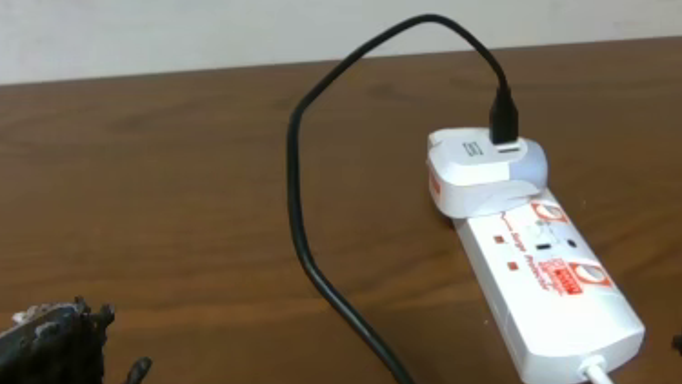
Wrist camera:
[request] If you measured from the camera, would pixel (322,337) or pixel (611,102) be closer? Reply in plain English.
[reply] Pixel (322,337) is closest.
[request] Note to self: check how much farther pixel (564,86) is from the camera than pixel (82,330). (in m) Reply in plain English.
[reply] 0.44 meters behind.
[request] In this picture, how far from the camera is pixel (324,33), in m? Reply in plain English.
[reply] I'd say 0.60 meters.
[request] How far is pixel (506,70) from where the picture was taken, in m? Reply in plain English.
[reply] Maybe 0.57 meters.
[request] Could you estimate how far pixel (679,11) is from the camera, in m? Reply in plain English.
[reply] Somewhere near 0.62 meters.
